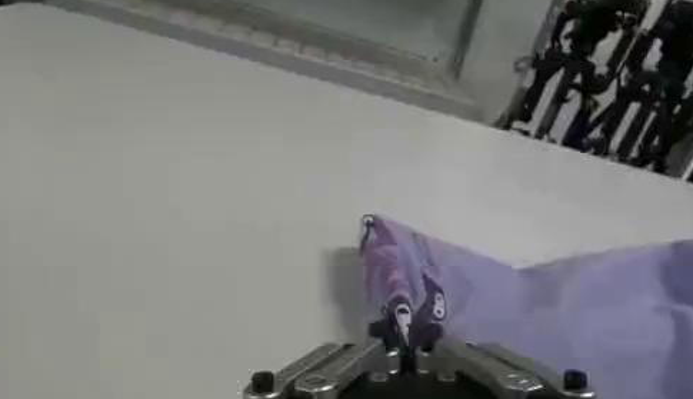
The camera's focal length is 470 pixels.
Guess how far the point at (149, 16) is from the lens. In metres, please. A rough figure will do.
Maybe 0.96 m.
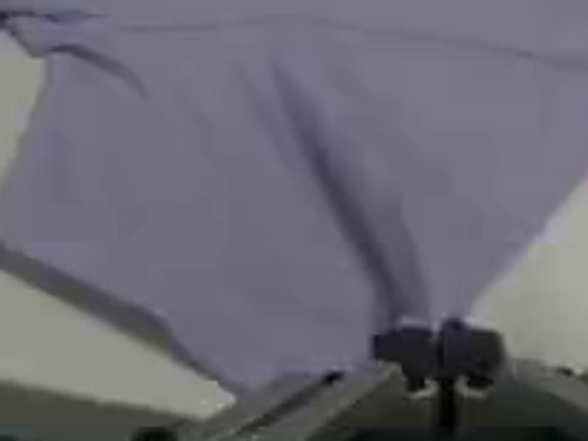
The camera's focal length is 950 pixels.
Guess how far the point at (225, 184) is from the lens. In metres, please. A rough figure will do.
Maybe 0.28 m.
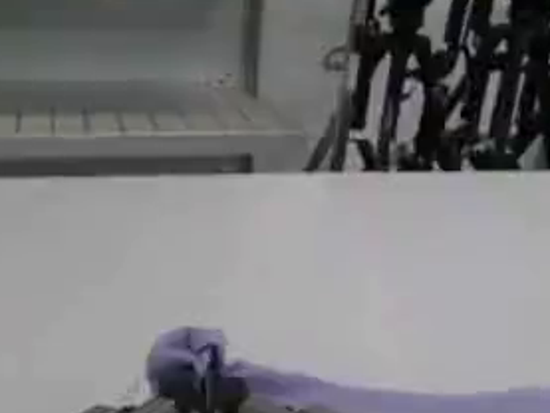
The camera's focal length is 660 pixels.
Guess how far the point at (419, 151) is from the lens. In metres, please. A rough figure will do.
Maybe 1.29 m.
